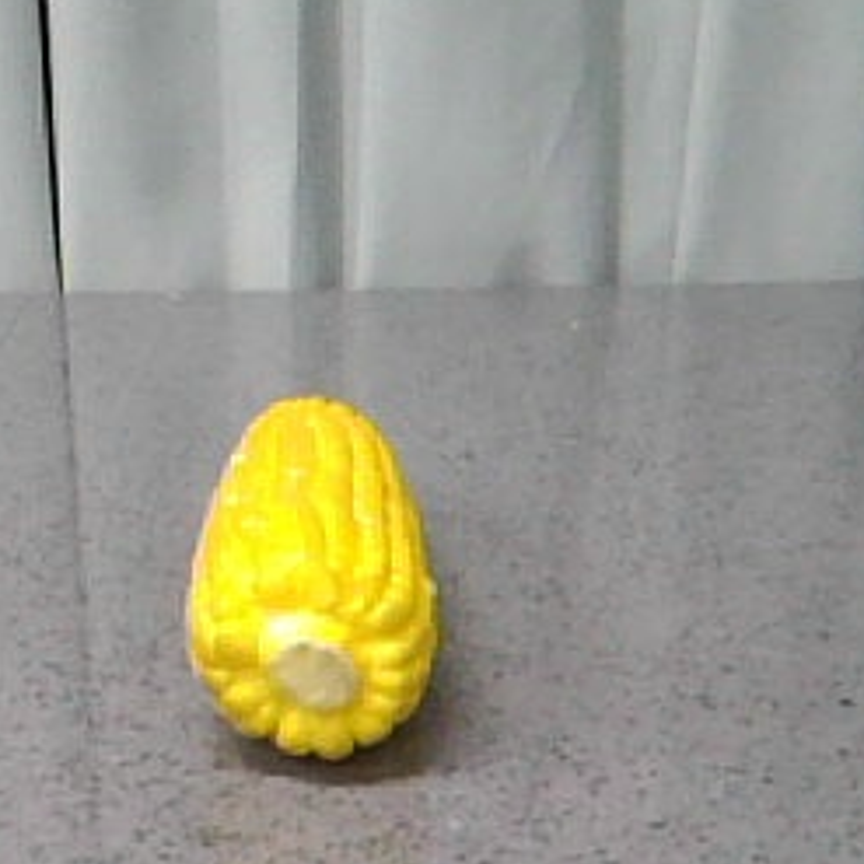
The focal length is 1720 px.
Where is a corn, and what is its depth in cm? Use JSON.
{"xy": [313, 575], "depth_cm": 33.3}
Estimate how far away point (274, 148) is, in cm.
73.1
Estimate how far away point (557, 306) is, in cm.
71.6
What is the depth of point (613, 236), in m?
0.746
